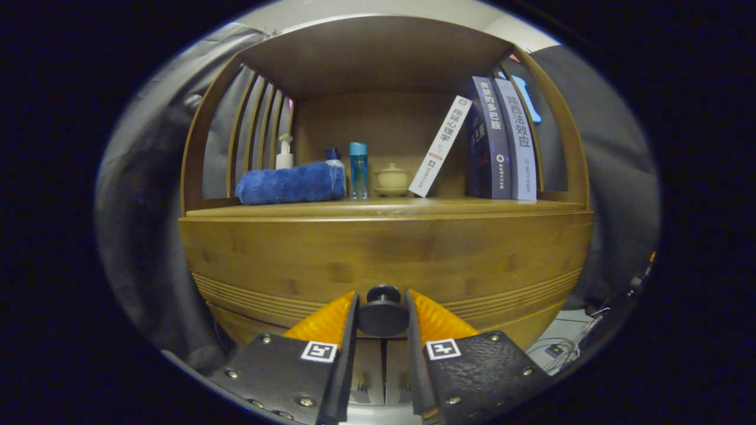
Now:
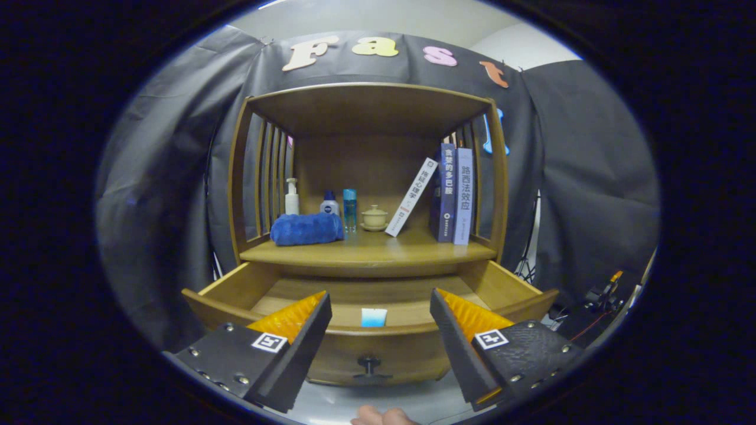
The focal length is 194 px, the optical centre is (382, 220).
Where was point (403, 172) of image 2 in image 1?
[427, 128]
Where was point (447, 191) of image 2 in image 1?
[495, 126]
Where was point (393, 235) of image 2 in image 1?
[421, 194]
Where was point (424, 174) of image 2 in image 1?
[457, 112]
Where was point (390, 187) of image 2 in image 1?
[412, 146]
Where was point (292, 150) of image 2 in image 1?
[291, 113]
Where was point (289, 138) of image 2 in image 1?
[288, 99]
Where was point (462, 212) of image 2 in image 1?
[522, 150]
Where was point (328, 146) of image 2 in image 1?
[333, 104]
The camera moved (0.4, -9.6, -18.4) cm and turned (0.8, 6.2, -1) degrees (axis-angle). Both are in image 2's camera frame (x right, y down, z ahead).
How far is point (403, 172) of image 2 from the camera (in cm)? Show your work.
Match in image 1: (427, 128)
Lens distortion: too large to triangulate
Depth ~ 70.7 cm
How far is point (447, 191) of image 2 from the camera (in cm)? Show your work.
Match in image 1: (495, 126)
Lens distortion: too large to triangulate
Depth ~ 46.1 cm
